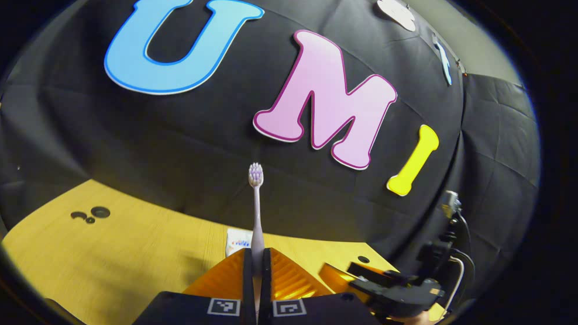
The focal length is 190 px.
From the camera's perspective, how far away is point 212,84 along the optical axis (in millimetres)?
317

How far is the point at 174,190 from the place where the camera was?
1.304 ft

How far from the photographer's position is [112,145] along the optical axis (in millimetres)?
288

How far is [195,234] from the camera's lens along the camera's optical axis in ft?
1.293

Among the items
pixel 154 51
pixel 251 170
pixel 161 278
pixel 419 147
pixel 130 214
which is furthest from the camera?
pixel 419 147

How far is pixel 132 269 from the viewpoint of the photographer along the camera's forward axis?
188 millimetres

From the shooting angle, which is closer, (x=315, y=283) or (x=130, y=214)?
(x=315, y=283)

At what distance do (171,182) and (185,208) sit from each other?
10.1 centimetres

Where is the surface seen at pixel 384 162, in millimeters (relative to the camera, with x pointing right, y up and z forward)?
(300, 3, 536)

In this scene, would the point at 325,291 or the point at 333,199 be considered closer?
the point at 325,291

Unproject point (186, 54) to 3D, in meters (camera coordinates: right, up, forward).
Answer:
(-0.188, 0.247, 0.271)

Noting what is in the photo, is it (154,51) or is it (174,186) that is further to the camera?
(174,186)

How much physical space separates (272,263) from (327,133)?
0.378 metres

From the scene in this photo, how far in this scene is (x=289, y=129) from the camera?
404 millimetres

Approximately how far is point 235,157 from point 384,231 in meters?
0.718

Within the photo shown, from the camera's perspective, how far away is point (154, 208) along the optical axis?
15.95 inches

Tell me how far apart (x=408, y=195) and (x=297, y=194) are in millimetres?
500

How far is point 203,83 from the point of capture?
310 mm

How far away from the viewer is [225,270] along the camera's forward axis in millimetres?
92

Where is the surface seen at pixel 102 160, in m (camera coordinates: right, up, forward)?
(-0.462, 0.011, 0.293)

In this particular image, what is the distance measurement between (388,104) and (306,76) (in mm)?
269

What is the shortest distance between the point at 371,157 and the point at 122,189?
0.723 meters

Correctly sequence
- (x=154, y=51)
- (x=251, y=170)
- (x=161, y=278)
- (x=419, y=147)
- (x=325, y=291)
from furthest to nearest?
(x=419, y=147) → (x=154, y=51) → (x=161, y=278) → (x=251, y=170) → (x=325, y=291)
